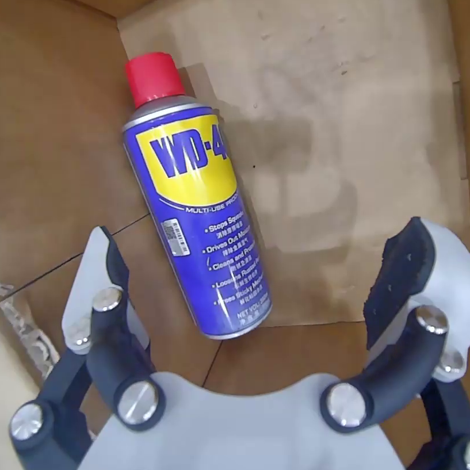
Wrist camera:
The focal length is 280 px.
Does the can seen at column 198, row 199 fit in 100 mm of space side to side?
Yes
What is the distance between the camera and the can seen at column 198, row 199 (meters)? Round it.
0.17 m
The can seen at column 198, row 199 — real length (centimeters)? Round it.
20 cm
